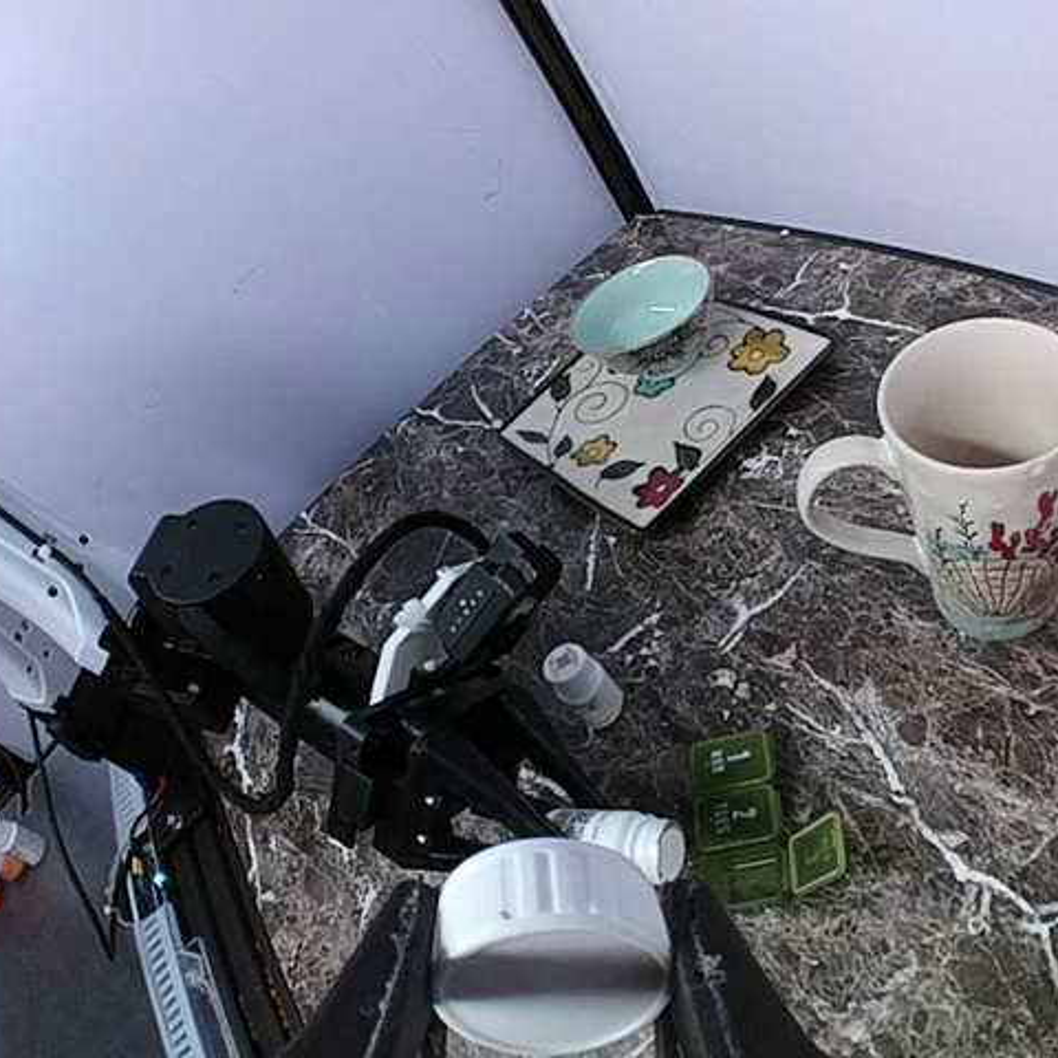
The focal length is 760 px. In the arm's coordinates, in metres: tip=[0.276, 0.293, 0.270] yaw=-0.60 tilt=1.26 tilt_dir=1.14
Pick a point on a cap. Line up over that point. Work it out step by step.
Cap: at (552, 964)
Going straight down, the gripper lands at: (550, 914)
Offset right in the image ≈ 0.007 m
Offset up in the image ≈ -0.011 m
Image right, in the arm's axes = (cos(yaw), sin(yaw)) = (cos(-0.60), sin(-0.60)) = (0.825, -0.565)
Image up, in the arm's axes = (-sin(yaw), cos(yaw)) = (0.565, 0.825)
Move = offset right × image right + offset up × image up = 0.007 × (0.825, -0.565) + (-0.011) × (0.565, 0.825) = (0.000, -0.013) m
Target = tip + move = (0.276, 0.293) + (0.000, -0.013) = (0.276, 0.280) m
Distance to move = √(0.000² + (-0.013)²) = 0.013 m
Lined up before the move (within 0.02 m)? 0.013 < 0.02, so yes
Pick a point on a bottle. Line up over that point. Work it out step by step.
Bottle: at (653, 843)
Going straight down, the gripper lands at: (550, 914)
Offset right in the image ≈ -0.043 m (measured in the arm's xy plane; from this camera angle, the point appears right of the landing spot)
Offset up in the image ≈ 0.075 m
Image right, in the arm's axes = (cos(yaw), sin(yaw)) = (cos(-0.60), sin(-0.60)) = (0.825, -0.565)
Image up, in the arm's axes = (-sin(yaw), cos(yaw)) = (0.565, 0.825)
Move = offset right × image right + offset up × image up = -0.043 × (0.825, -0.565) + 0.075 × (0.565, 0.825) = (0.007, 0.086) m
Target = tip + move = (0.276, 0.293) + (0.007, 0.086) = (0.283, 0.379) m
Distance to move = √(0.007² + 0.086²) = 0.086 m
Lined up before the move (within 0.02 m)? 0.086 ≥ 0.02, so no
